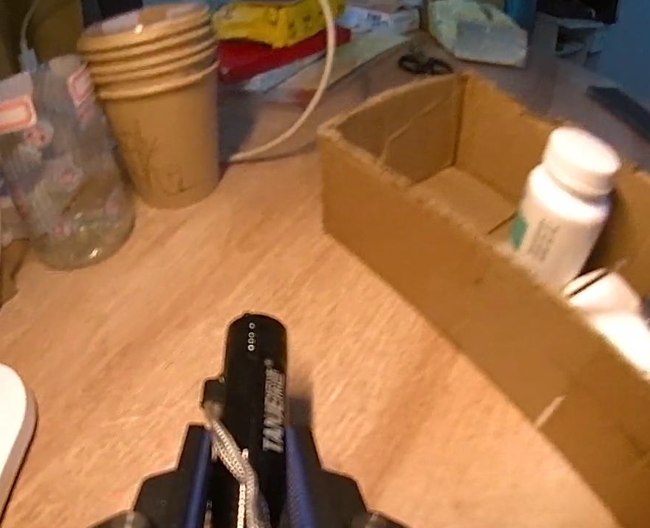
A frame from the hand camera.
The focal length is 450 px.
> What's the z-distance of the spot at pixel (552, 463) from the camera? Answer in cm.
15.3 cm
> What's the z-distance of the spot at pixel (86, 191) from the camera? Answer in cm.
19.8 cm
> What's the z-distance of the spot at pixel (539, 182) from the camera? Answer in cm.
18.6 cm
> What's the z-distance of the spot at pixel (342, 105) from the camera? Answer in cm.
36.4 cm
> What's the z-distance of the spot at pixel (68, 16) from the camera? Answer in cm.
28.2 cm
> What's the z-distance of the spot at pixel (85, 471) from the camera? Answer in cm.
14.0 cm
